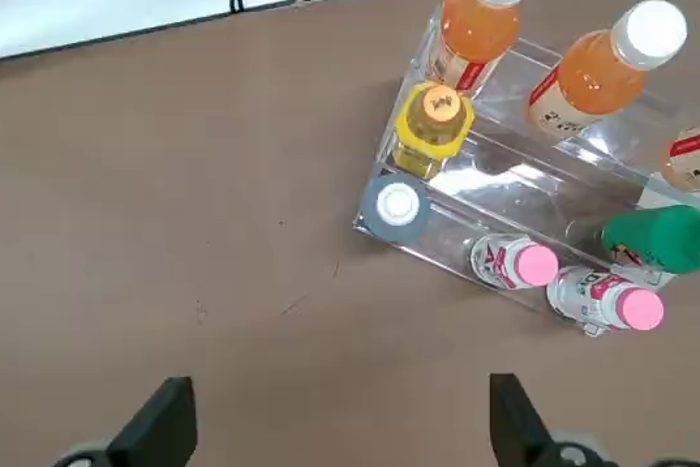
1. How far away from the fingertips is the green bottle?
Options: 0.235 m | 0.412 m
0.412 m
